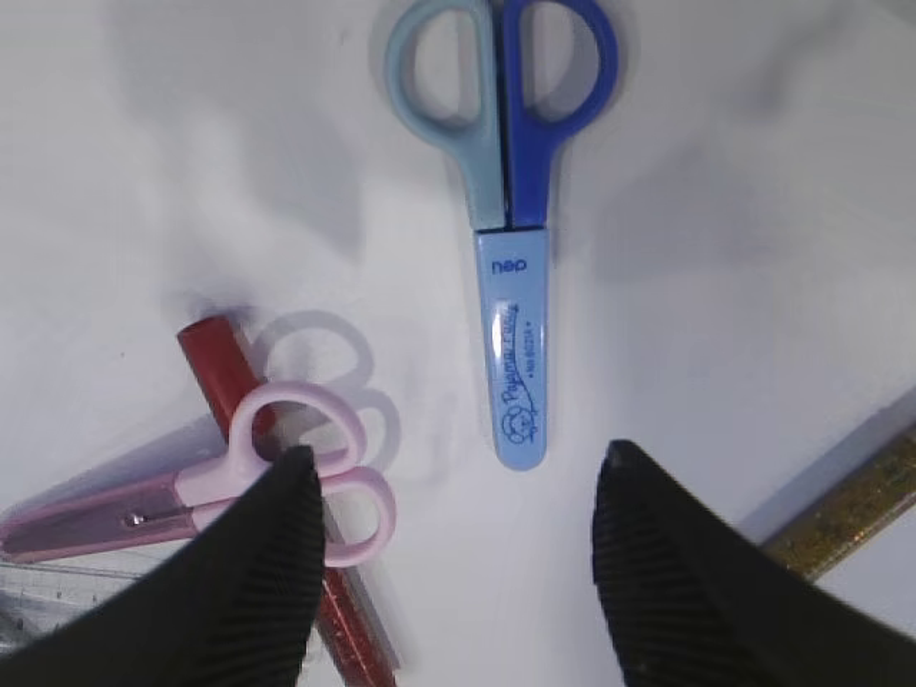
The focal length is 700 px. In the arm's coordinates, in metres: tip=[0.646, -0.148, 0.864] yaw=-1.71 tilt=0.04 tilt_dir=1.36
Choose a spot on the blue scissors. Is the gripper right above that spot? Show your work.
Blue scissors: at (504, 150)
Spot straight below the gripper: (459, 305)
Offset right in the image ~ 0.010 m
Offset up in the image ~ 0.041 m
Image right, in the arm's axes = (cos(yaw), sin(yaw)) = (cos(-1.71), sin(-1.71)) = (-0.139, -0.990)
Image up, in the arm's axes = (-sin(yaw), cos(yaw)) = (0.990, -0.139)
Move = offset right * image right + offset up * image up = 0.010 * (-0.139, -0.990) + 0.041 * (0.990, -0.139) = (0.039, -0.016) m
Goal = tip + move = (0.646, -0.148) + (0.039, -0.016) = (0.685, -0.164) m
Distance to move = sqrt(0.039**2 + (-0.016)**2) = 0.042 m
Lined up (within 0.02 m)? 0.042 >= 0.02, so no
